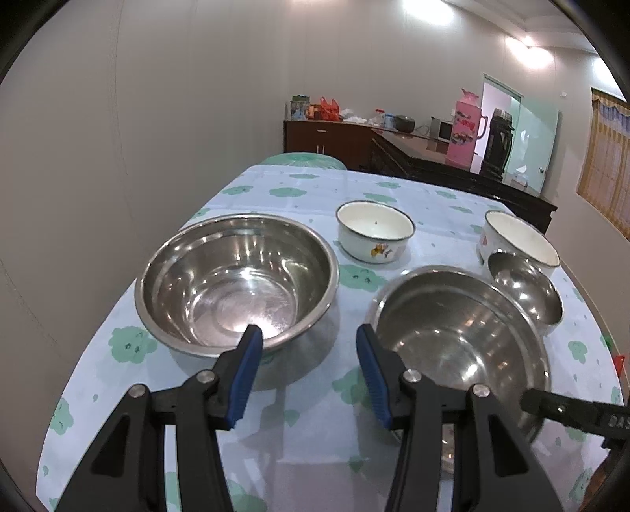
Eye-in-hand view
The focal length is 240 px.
- Estimate the bigger white enamel bowl at (362,239)'s real width, not how big it looks in the image.
(a) 3.9cm
(b) 8.4cm
- b
- Let me know the depth of the small steel bowl at (512,272).
(a) 6.5cm
(b) 12.1cm
(c) 22.5cm
- c
